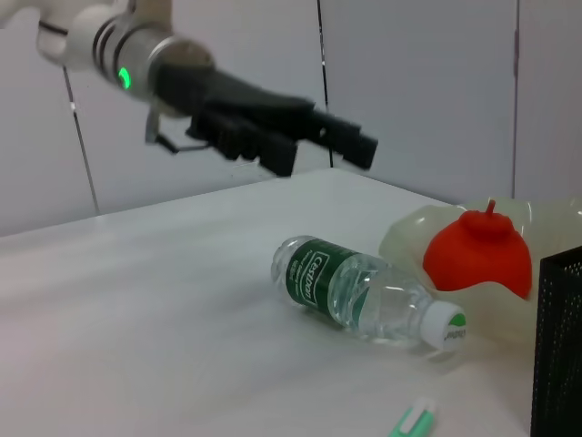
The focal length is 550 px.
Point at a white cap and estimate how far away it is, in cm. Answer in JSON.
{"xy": [443, 327], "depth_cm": 36.3}
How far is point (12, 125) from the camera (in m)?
0.786
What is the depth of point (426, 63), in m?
0.710
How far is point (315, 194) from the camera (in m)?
0.831
